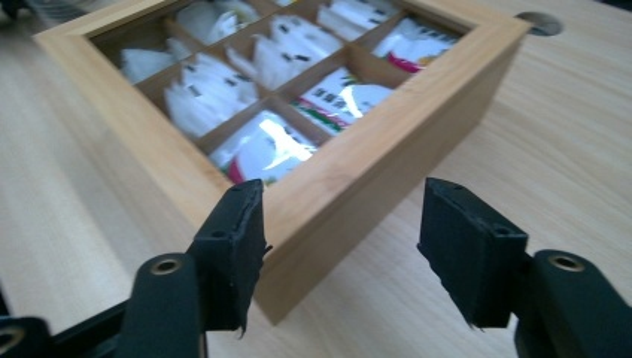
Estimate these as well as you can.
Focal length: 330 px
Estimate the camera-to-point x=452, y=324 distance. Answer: 0.184 m
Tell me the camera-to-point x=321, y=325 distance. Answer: 0.186 m
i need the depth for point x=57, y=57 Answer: 0.196 m
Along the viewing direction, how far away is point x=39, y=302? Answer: 0.201 m
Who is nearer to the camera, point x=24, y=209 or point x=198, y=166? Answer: point x=198, y=166
